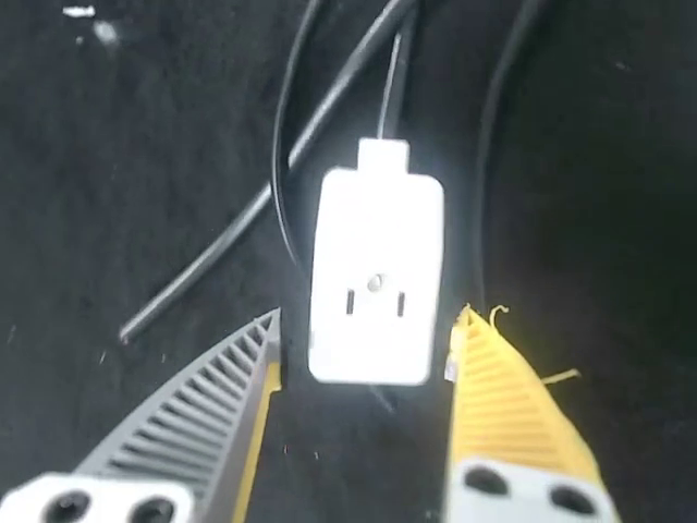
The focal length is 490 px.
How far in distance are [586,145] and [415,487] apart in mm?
109

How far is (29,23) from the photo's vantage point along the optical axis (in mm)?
124

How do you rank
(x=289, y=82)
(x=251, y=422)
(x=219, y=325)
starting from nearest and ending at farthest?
1. (x=251, y=422)
2. (x=289, y=82)
3. (x=219, y=325)

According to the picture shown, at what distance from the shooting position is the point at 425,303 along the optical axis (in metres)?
0.112

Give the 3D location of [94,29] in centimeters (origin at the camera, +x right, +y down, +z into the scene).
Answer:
(-5.9, -5.5, 12.2)

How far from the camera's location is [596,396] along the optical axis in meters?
0.135

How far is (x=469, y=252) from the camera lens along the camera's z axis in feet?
0.412

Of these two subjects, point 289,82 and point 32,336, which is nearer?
point 289,82

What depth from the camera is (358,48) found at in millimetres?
111

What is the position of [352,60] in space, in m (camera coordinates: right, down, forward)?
(0.004, -0.044, 0.113)

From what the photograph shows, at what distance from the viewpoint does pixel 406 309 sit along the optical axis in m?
0.112

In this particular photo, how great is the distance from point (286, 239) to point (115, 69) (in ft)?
0.196

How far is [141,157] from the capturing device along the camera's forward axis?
12.9 centimetres

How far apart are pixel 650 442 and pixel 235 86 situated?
14.6 cm

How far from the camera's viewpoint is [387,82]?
0.113 metres

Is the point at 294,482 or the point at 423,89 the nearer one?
the point at 423,89

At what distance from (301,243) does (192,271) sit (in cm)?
3.2

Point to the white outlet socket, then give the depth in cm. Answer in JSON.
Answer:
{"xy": [376, 274], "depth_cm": 11.0}

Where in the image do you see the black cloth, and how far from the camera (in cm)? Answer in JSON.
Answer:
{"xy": [110, 163], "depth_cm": 13.1}
